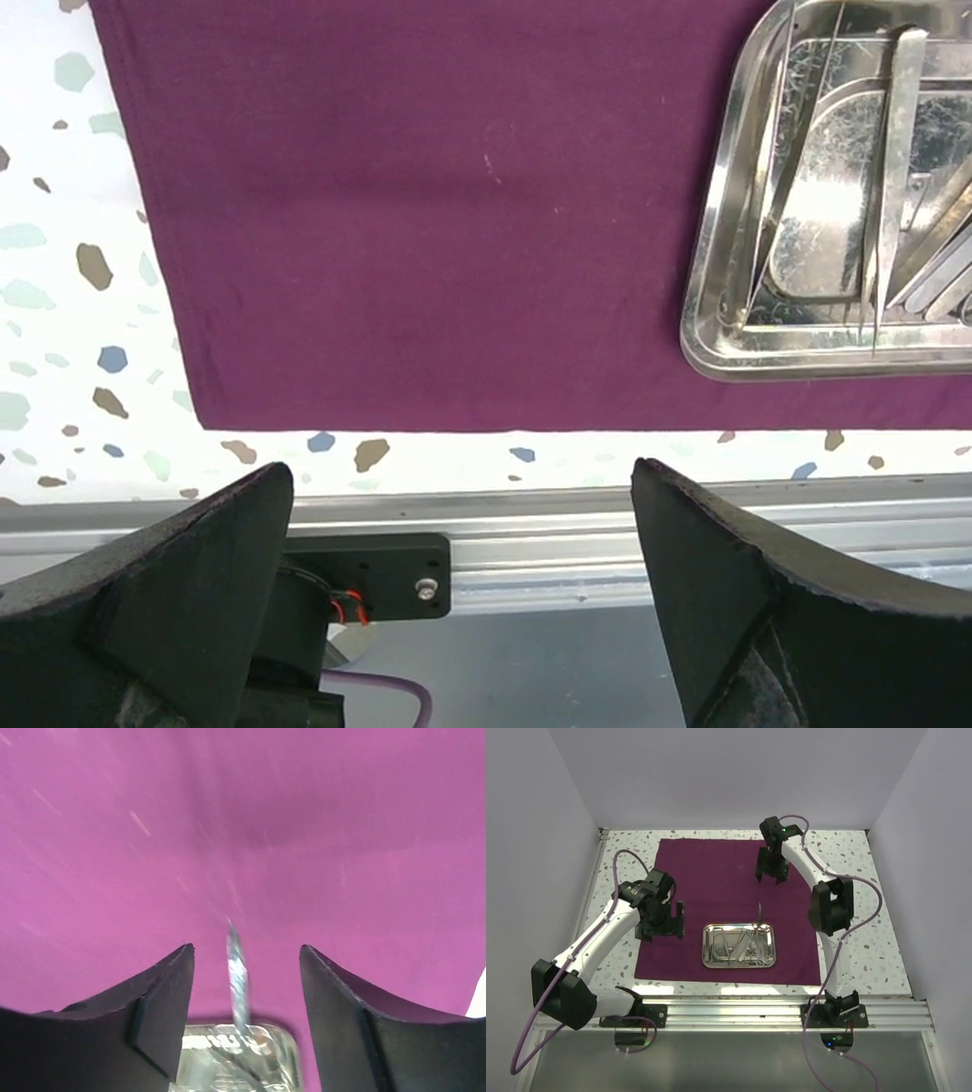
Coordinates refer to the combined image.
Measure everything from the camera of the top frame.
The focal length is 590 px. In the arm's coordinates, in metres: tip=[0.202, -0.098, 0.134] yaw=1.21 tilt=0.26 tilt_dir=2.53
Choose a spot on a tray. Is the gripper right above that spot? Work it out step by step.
Tray: at (713, 288)
Spot straight below the gripper: (454, 268)
Gap right in the picture ≈ 0.114 m
Gap up in the picture ≈ -0.010 m
Picture right, in the arm's axes = (cos(yaw), sin(yaw)) = (cos(1.21), sin(1.21)) = (0.353, 0.936)
Picture up, in the arm's axes = (-sin(yaw), cos(yaw)) = (-0.936, 0.353)
Move = gap right · picture right + gap up · picture up = 0.114 · (0.353, 0.936) + (-0.010) · (-0.936, 0.353) = (0.050, 0.103) m
New position = tip + move = (0.202, -0.098) + (0.050, 0.103) = (0.252, 0.005) m
Length of the move = √(0.050² + 0.103²) = 0.114 m
Lined up (within 0.02 m)? 0.114 ≥ 0.02, so no
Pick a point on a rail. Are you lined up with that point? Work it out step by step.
Rail: at (501, 524)
Spot straight below the gripper: (454, 268)
Gap right in the picture ≈ 0.024 m
Gap up in the picture ≈ -0.162 m
Picture right, in the arm's axes = (cos(yaw), sin(yaw)) = (cos(1.21), sin(1.21)) = (0.353, 0.936)
Picture up, in the arm's axes = (-sin(yaw), cos(yaw)) = (-0.936, 0.353)
Move = gap right · picture right + gap up · picture up = 0.024 · (0.353, 0.936) + (-0.162) · (-0.936, 0.353) = (0.160, -0.035) m
New position = tip + move = (0.202, -0.098) + (0.160, -0.035) = (0.362, -0.133) m
Length of the move = √(0.160² + (-0.035)²) = 0.164 m
Lined up (within 0.02 m)? 0.164 ≥ 0.02, so no
